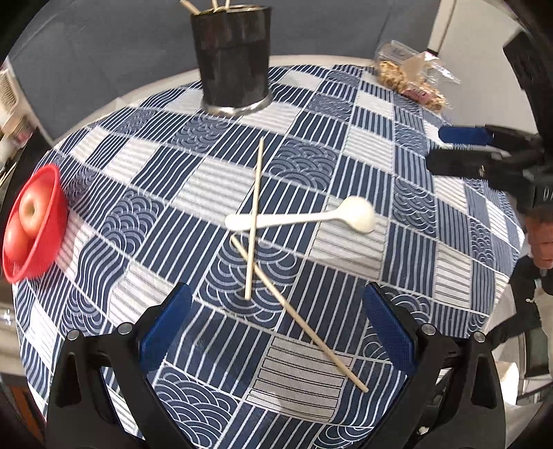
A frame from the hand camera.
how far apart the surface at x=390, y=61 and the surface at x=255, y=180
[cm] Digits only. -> 54.1
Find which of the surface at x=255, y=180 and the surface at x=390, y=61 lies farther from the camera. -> surface at x=390, y=61
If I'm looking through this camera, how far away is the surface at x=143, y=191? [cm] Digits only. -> 21.3
